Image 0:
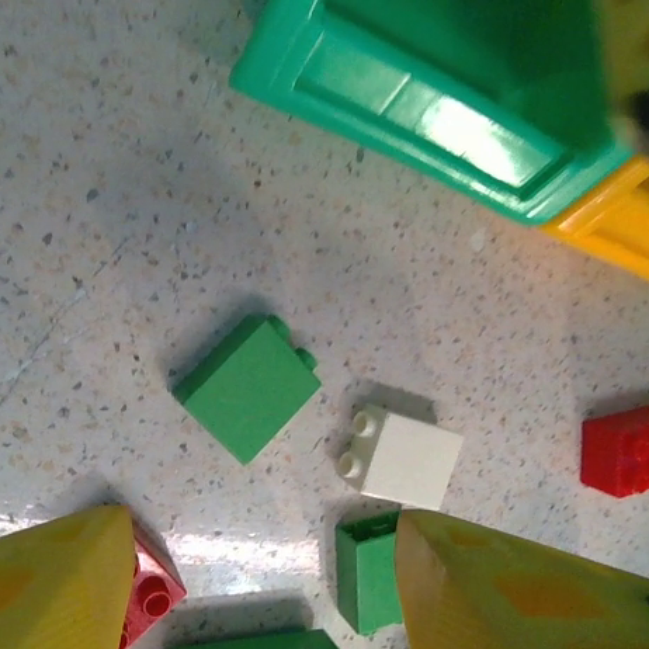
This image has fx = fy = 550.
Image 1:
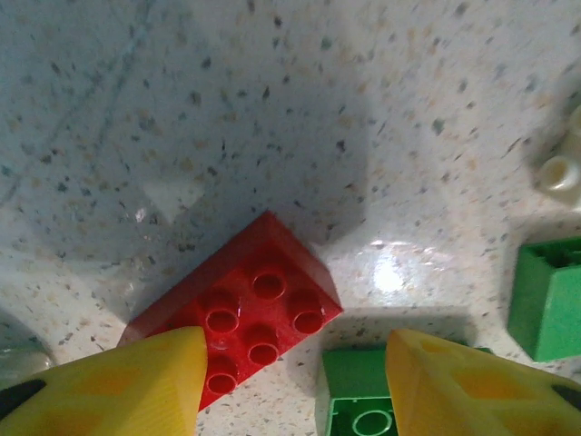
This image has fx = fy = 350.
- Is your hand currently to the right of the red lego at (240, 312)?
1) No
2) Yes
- 2
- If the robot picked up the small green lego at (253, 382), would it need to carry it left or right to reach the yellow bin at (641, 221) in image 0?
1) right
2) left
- 1
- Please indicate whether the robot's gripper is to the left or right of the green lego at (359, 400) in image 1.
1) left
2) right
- 1
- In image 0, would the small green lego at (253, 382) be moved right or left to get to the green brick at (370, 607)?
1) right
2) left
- 1
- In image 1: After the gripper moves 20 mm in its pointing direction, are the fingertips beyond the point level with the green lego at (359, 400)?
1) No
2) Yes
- 2
